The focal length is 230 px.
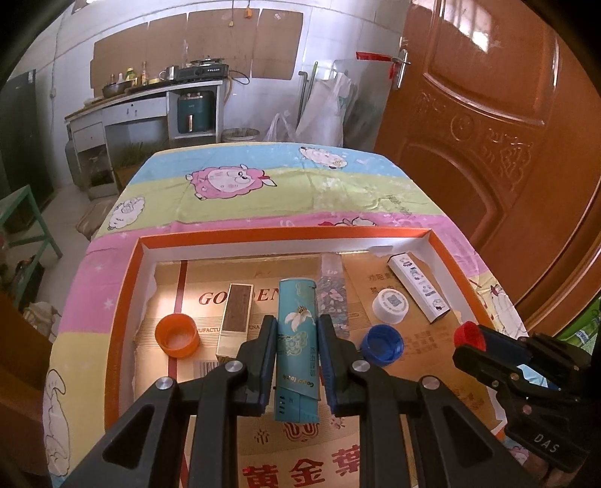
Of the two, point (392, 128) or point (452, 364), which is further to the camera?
point (392, 128)

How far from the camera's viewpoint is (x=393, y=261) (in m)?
0.215

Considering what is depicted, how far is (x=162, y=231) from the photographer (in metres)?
0.218

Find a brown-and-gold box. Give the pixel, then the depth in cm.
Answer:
(235, 319), 14.0 cm

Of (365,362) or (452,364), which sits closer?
(365,362)

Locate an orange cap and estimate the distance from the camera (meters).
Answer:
(177,336), 0.140 meters

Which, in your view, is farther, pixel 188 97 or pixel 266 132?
pixel 266 132

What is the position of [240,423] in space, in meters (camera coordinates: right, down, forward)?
(-0.035, 0.097, 0.111)

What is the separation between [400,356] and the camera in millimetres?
155

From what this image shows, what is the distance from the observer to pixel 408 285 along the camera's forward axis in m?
0.200

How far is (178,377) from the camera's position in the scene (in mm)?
121

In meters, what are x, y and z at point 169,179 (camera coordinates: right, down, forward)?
(-0.199, -0.127, 0.298)

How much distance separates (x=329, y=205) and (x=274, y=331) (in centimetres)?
21.7

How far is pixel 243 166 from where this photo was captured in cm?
34.4

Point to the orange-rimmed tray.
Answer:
(124,300)

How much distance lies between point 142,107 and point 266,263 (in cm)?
150.8

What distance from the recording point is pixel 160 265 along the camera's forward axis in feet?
0.602

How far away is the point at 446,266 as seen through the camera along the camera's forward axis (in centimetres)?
21.1

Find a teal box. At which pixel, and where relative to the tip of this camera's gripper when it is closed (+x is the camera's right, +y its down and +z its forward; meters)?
(297, 338), offset (0.000, 0.004, -0.017)

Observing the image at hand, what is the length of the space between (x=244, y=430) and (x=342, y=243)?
178mm

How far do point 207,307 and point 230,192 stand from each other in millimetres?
174
